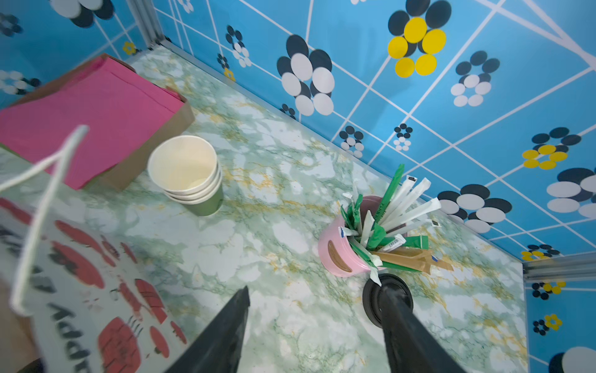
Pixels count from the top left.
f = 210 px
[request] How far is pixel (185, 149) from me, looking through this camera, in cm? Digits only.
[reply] 32.2
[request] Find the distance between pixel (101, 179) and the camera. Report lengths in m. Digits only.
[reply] 0.351
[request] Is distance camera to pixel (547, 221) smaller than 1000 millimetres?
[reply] yep
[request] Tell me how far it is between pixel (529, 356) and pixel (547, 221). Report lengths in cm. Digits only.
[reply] 29.5
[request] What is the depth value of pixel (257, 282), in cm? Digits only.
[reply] 38.4
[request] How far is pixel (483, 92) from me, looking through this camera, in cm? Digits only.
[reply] 36.0
